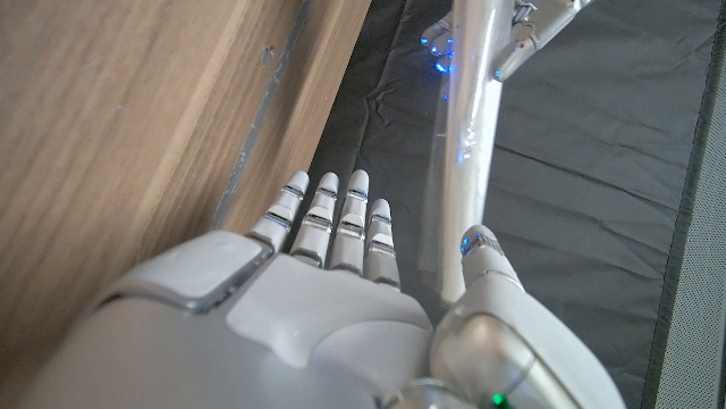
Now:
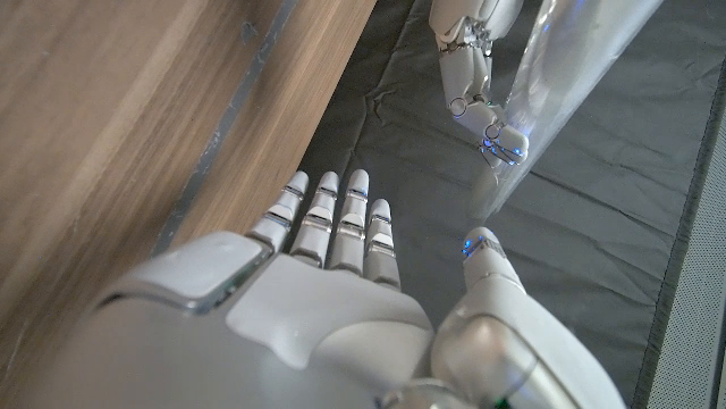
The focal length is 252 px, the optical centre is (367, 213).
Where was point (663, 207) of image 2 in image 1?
[664, 182]
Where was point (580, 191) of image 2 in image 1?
[582, 173]
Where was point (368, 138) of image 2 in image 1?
[372, 139]
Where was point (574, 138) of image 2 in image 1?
[573, 121]
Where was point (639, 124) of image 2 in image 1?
[636, 102]
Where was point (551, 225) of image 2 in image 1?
[557, 209]
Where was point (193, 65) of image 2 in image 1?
[224, 95]
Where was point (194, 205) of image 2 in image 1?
[225, 222]
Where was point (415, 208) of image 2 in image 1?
[423, 204]
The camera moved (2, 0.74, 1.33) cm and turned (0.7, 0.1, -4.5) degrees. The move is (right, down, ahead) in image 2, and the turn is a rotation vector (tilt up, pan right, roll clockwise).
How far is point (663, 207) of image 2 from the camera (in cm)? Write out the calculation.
Same point in image 1: (664, 182)
Lens distortion: small
Corrected for the turn = (664, 182) rotated by (-0.7, -0.1, 4.5) degrees = (664, 208)
Shift in x = 664 − 663 = 1 px, too small to triangulate
Estimated depth ≈ 57.9 cm
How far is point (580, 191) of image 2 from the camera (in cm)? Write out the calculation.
Same point in image 1: (582, 173)
Lens distortion: small
Corrected for the turn = (582, 173) rotated by (-0.7, -0.1, 4.5) degrees = (583, 193)
Shift in x = 583 − 580 = 3 px, too small to triangulate
Estimated depth ≈ 56.3 cm
